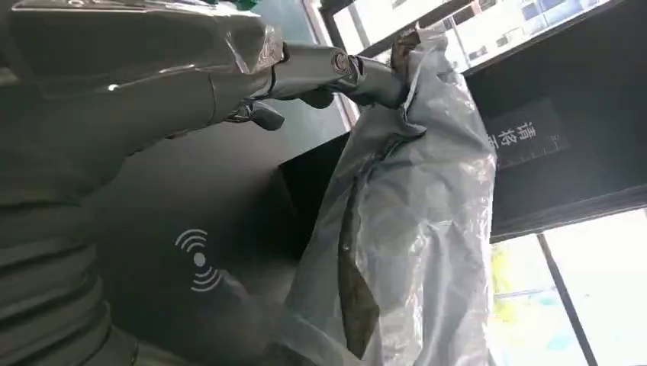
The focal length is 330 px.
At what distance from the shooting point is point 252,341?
1.019ft

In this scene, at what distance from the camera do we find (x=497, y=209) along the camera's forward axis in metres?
0.353

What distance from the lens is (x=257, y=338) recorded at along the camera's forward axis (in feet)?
1.040
